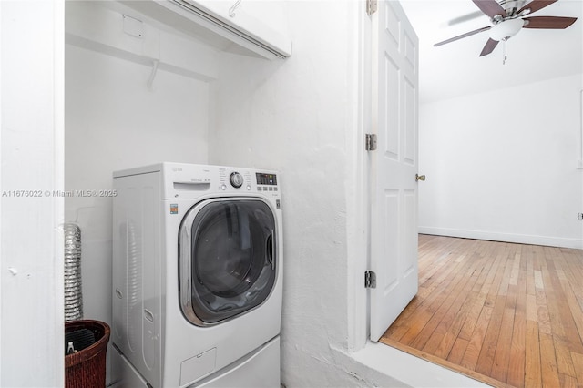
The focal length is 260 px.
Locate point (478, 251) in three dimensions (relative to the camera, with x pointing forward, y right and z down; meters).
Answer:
(3.50, 2.48, 0.77)

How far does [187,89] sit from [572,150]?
4997 millimetres

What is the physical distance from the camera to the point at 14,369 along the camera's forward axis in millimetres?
647

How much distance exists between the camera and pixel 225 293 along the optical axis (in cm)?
119

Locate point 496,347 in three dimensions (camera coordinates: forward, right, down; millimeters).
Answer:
(1312, 1020, 762)

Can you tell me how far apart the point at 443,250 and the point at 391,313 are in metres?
2.52

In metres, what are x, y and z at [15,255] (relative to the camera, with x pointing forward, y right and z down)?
(0.64, -0.67, 0.15)

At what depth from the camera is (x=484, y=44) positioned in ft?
9.50

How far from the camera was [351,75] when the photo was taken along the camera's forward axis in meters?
1.25

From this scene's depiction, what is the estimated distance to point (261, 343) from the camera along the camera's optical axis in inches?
52.5

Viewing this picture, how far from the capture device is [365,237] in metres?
1.32

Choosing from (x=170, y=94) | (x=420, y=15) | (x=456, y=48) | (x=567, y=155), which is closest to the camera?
(x=170, y=94)

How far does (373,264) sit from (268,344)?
0.69 meters

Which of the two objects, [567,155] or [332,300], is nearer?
[332,300]

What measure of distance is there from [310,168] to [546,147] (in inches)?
174

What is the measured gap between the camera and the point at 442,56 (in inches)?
125

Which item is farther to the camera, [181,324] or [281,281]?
[281,281]

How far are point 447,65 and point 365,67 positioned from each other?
2.90 metres

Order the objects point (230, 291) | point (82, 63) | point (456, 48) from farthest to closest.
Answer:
point (456, 48) → point (82, 63) → point (230, 291)

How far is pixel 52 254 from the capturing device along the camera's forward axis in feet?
2.28

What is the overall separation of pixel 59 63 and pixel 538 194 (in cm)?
540

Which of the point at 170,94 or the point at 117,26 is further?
the point at 170,94

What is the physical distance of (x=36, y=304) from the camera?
2.21 feet
